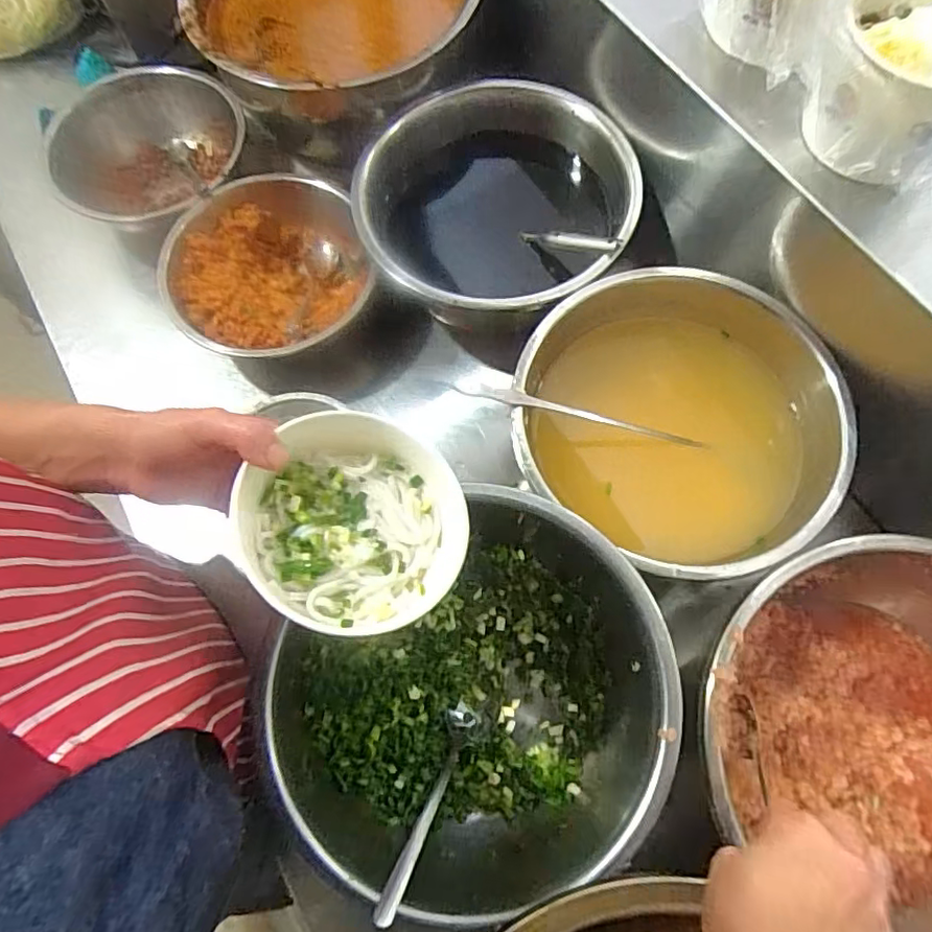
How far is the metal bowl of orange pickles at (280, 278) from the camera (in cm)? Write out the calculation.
Endpoints: (157, 271), (374, 273)
Real size ≈ 22.7 cm
Size in pixels = √((374 - 157)² + (273 - 271)²) = 217 px
Focal length ≈ 610 px
Distance = focal length × real size / size in pixels = 610 × 22.7 / 217 = 63.8 cm
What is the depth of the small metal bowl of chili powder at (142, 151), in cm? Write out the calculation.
Endpoints: (45, 147), (243, 147)
Real size ≈ 22.6 cm
Size in pixels = 243 - 45 = 198 px
Distance = focal length × real size / size in pixels = 610 × 22.6 / 198 = 69.6 cm
